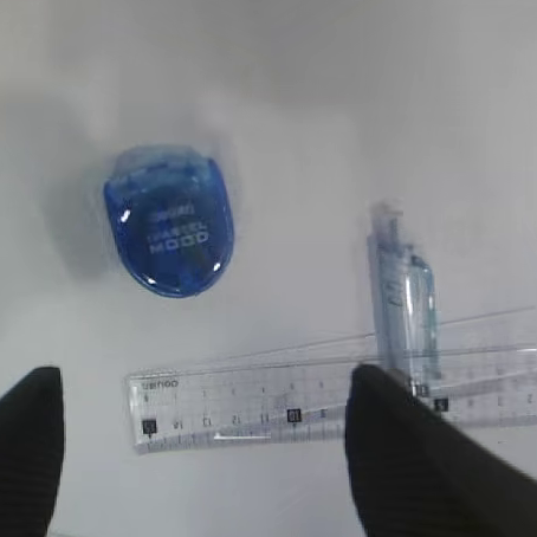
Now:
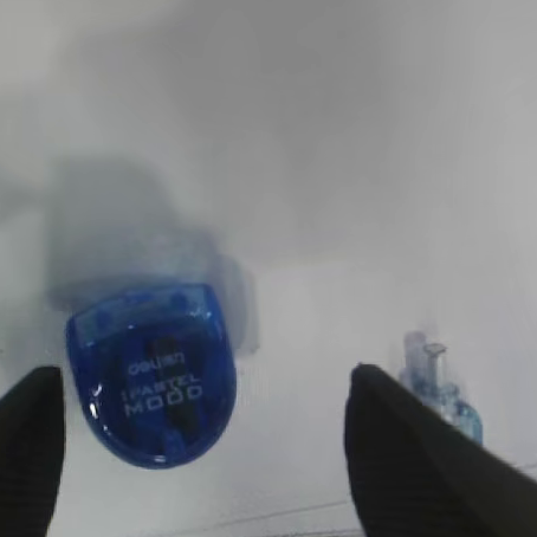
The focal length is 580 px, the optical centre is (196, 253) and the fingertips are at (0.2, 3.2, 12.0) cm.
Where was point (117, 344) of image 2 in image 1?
[143, 199]
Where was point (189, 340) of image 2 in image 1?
[198, 197]
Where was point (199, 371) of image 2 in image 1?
[205, 221]
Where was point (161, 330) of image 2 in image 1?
[176, 189]
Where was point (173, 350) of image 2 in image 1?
[185, 203]
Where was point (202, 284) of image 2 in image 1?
[206, 158]
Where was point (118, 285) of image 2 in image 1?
[142, 156]
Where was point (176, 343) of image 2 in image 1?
[188, 198]
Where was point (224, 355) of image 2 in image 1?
[225, 210]
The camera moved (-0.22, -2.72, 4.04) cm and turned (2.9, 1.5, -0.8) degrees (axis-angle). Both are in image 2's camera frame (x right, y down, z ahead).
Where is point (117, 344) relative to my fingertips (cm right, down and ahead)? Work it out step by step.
Match in image 1: (143, 199)
Lens distortion: small
With the camera's turn undone = (143, 199) rotated by (-2.9, -1.5, 0.8) degrees = (128, 228)
Disparity in y = 228 - 344 = -116 px
Pixels from centre = 228 - 253 = -25 px
Depth = (focal length * move down - pixels from centre * move ahead) / disparity = (580 * (-2.72) - (-25) * 4.04) / (-116) = (-1577.6 - (-101)) / (-116) = -1476.6 / (-116) = 12.7 cm
Right of the camera = (x - centre x) * depth / focal length = (117 - 196) * 12.7 / 580 = -1.7 cm
Down from the camera = (y - centre y) * depth / focal length = (344 - 253) * 12.7 / 580 = 2.0 cm
Offset = (right, down, depth) - fingertips = (-1.7, 2.0, 12.7) - (0.2, 3.2, 12.0) = (-1.9, -1.2, 0.7) cm
If I closed now, would that point be between the fingertips? maybe
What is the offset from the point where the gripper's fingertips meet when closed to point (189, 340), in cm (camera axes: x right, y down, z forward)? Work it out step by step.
Match in image 1: (198, 197)
Lens distortion: small
With the camera's turn undone = (198, 197) rotated by (-2.9, -1.5, 0.8) degrees = (183, 226)
Disparity in y = 226 - 340 = -114 px
Pixels from centre = 226 - 253 = -27 px
Depth = (focal length * move down - pixels from centre * move ahead) / disparity = (580 * (-2.72) - (-27) * 4.04) / (-114) = (-1577.6 - (-109.08)) / (-114) = -1468.52 / (-114) = 12.9 cm
Right of the camera = (x - centre x) * depth / focal length = (189 - 196) * 12.9 / 580 = -0.2 cm
Down from the camera = (y - centre y) * depth / focal length = (340 - 253) * 12.9 / 580 = 1.9 cm
Offset = (right, down, depth) - fingertips = (-0.2, 1.9, 12.9) - (0.2, 3.2, 12.0) = (-0.4, -1.3, 0.9) cm
If I closed now, would that point be between the fingertips? maybe
